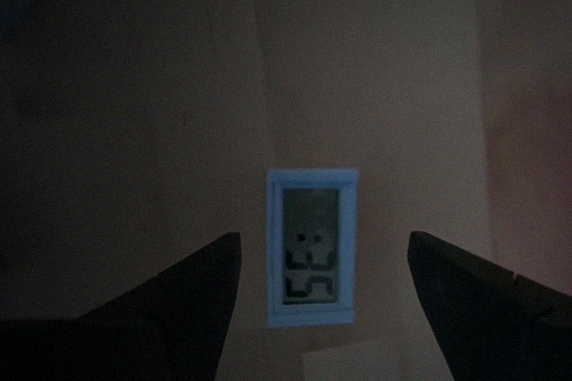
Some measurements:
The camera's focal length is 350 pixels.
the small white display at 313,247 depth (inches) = 5.3
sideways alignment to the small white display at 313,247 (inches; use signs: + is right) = -0.2
